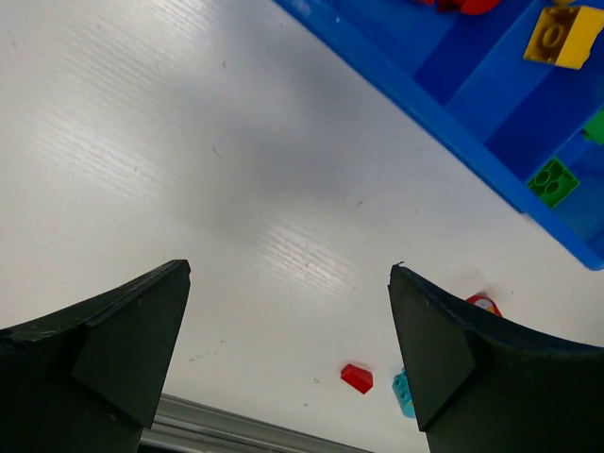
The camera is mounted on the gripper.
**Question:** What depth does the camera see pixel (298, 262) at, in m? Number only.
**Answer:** 0.314

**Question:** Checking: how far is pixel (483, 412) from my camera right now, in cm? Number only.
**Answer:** 7.1

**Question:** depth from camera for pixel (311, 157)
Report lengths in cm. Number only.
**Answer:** 26.9

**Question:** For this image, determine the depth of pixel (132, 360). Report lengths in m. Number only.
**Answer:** 0.102

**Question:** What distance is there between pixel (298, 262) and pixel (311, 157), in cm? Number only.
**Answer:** 9.3

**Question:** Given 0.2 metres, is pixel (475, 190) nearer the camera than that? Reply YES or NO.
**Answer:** NO

